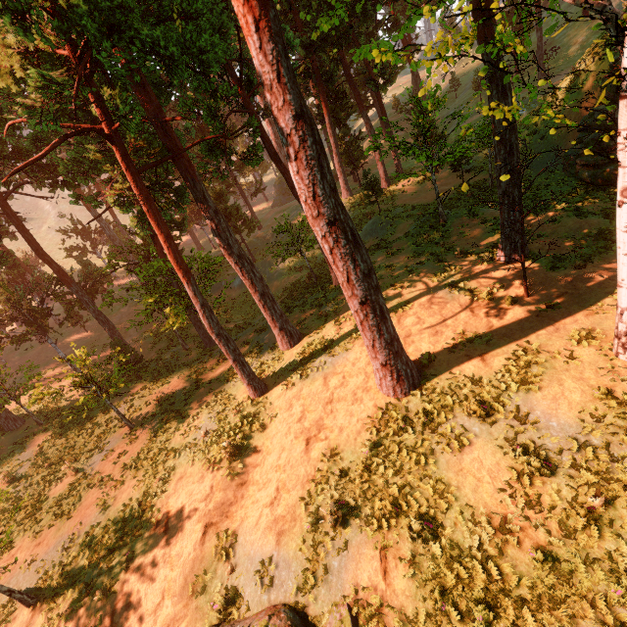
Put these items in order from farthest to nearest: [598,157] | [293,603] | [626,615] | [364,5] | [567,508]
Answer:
[364,5] > [598,157] > [293,603] > [567,508] > [626,615]

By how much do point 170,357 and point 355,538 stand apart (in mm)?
21130

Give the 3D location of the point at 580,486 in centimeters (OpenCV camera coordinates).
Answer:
(587, 380, 690)

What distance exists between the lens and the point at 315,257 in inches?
1217

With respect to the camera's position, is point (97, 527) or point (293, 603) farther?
point (97, 527)

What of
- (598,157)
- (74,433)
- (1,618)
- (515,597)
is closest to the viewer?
(515,597)

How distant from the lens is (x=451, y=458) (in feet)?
28.4

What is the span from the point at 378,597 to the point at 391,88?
94583mm

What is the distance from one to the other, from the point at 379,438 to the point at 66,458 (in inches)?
726

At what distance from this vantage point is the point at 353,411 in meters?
11.3

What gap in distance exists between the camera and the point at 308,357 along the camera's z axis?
14.9 m

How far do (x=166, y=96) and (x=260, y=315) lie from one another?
50.8ft

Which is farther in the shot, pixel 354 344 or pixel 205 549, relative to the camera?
pixel 354 344

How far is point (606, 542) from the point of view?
6.07 m

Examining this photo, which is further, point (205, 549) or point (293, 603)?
point (205, 549)

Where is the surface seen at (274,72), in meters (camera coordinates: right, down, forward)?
(-0.84, -5.26, 6.82)

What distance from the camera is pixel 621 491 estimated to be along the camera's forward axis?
6438 mm

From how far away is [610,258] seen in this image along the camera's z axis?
41.7ft

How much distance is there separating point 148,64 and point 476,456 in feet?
64.0

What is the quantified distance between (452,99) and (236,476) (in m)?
59.6

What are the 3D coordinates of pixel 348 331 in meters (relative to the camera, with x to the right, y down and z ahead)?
(1.65, 0.86, 14.88)

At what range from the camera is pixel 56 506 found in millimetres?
14508

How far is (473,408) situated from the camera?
9266mm
